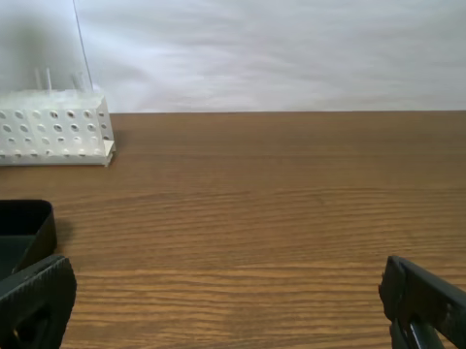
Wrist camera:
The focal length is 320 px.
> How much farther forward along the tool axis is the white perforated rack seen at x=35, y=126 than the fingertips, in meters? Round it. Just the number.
0.30
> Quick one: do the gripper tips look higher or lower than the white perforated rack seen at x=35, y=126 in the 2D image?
lower
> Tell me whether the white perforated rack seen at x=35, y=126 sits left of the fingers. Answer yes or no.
yes
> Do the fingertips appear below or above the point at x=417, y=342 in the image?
above
